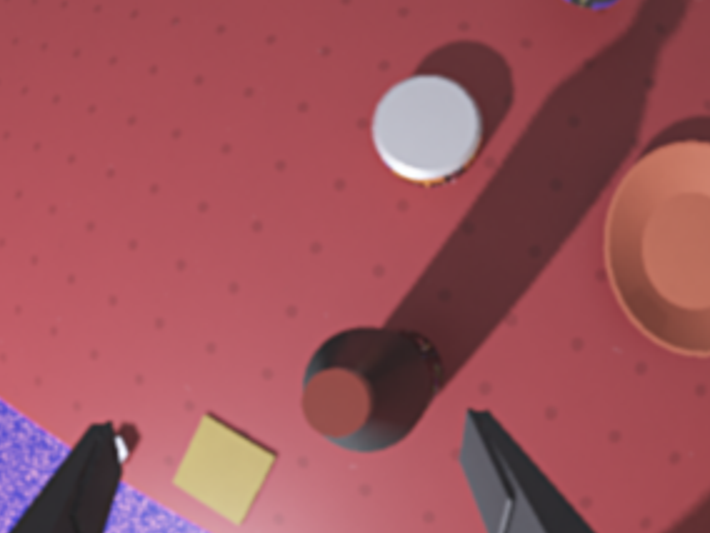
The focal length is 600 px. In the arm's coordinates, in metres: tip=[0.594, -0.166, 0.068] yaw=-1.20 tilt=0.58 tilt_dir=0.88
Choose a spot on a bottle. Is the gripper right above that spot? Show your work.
Bottle: at (388, 376)
Spot straight below the gripper: (385, 391)
Gap right in the image ≈ 0.002 m
Gap up in the image ≈ 0.007 m
Image right, in the arm's axes = (cos(yaw), sin(yaw)) = (cos(-1.20), sin(-1.20)) = (0.362, -0.932)
Image up, in the arm's axes = (-sin(yaw), cos(yaw)) = (0.932, 0.362)
Move = gap right × image right + gap up × image up = 0.002 × (0.362, -0.932) + 0.007 × (0.932, 0.362) = (0.007, 0.001) m
Target = tip + move = (0.594, -0.166) + (0.007, 0.001) = (0.601, -0.165) m
Length of the move = √(0.007² + 0.001²) = 0.007 m
Lined up (within 0.02 m)? 0.007 < 0.02, so yes
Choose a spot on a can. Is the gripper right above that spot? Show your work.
Can: at (428, 131)
Spot straight below the gripper: (385, 391)
Gap right in the image ≈ 0.022 m
Gap up in the image ≈ 0.179 m
Image right, in the arm's axes = (cos(yaw), sin(yaw)) = (cos(-1.20), sin(-1.20)) = (0.362, -0.932)
Image up, in the arm's axes = (-sin(yaw), cos(yaw)) = (0.932, 0.362)
Move = gap right × image right + gap up × image up = 0.022 × (0.362, -0.932) + 0.179 × (0.932, 0.362) = (0.175, 0.044) m
Target = tip + move = (0.594, -0.166) + (0.175, 0.044) = (0.769, -0.122) m
Length of the move = √(0.175² + 0.044²) = 0.180 m
Lined up (within 0.02 m)? 0.180 ≥ 0.02, so no
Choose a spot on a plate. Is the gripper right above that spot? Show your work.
Plate: at (698, 248)
Spot straight below the gripper: (385, 391)
Gap right in the image ≈ 0.232 m
Gap up in the image ≈ 0.074 m
Image right, in the arm's axes = (cos(yaw), sin(yaw)) = (cos(-1.20), sin(-1.20)) = (0.362, -0.932)
Image up, in the arm's axes = (-sin(yaw), cos(yaw)) = (0.932, 0.362)
Move = gap right × image right + gap up × image up = 0.232 × (0.362, -0.932) + 0.074 × (0.932, 0.362) = (0.153, -0.189) m
Target = tip + move = (0.594, -0.166) + (0.153, -0.189) = (0.747, -0.355) m
Length of the move = √(0.153² + (-0.189)²) = 0.243 m
Lined up (within 0.02 m)? 0.243 ≥ 0.02, so no
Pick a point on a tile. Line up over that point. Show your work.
Tile: at (223, 469)
Spot straight below the gripper: (385, 391)
Gap right in the image ≈ -0.169 m
Gap up in the image ≈ -0.081 m
Image right, in the arm's axes = (cos(yaw), sin(yaw)) = (cos(-1.20), sin(-1.20)) = (0.362, -0.932)
Image up, in the arm's axes = (-sin(yaw), cos(yaw)) = (0.932, 0.362)
Move = gap right × image right + gap up × image up = -0.169 × (0.362, -0.932) + (-0.081) × (0.932, 0.362) = (-0.137, 0.128) m
Target = tip + move = (0.594, -0.166) + (-0.137, 0.128) = (0.457, -0.038) m
Length of the move = √((-0.137)² + 0.128²) = 0.187 m
Lined up before moving (within 0.02 m)? 0.187 ≥ 0.02, so no
